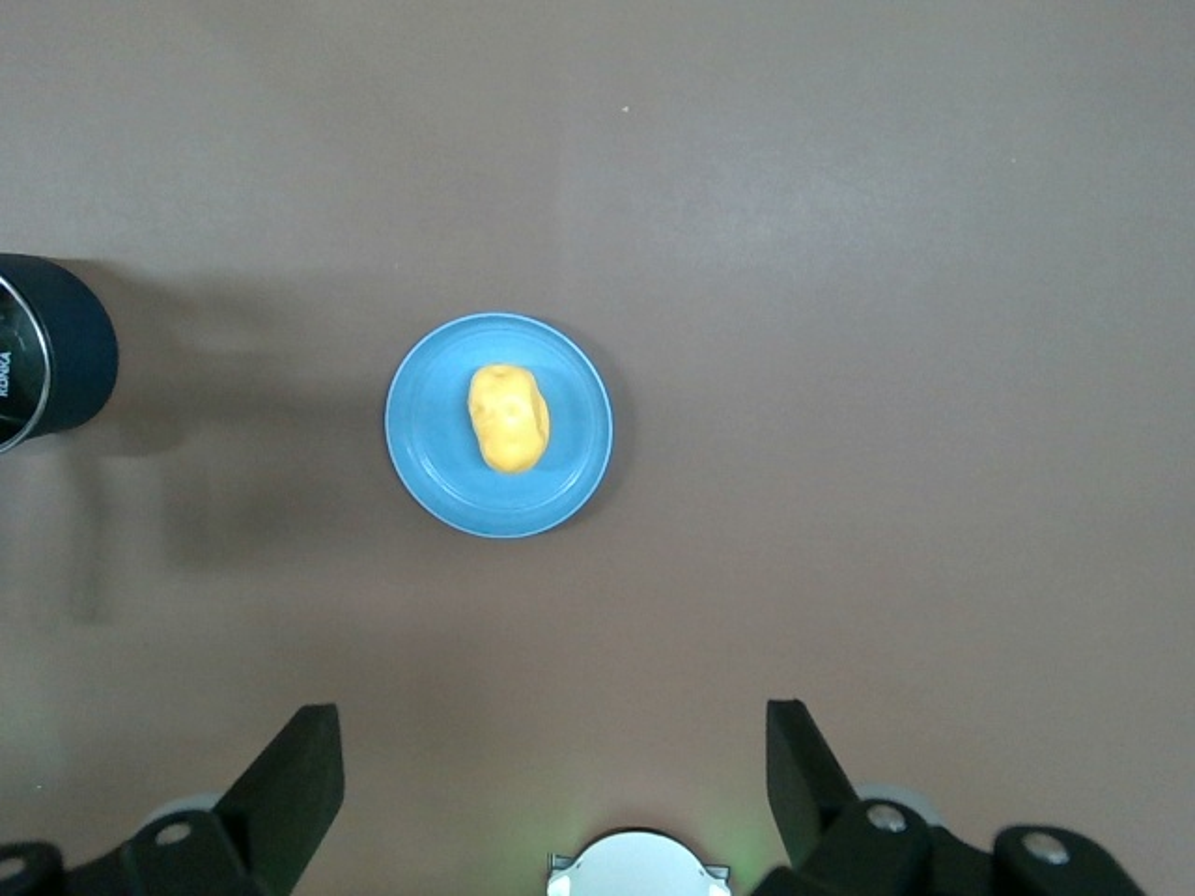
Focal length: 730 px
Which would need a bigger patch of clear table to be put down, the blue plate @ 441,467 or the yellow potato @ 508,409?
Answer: the blue plate
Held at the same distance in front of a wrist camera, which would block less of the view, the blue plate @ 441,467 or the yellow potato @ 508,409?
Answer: the yellow potato
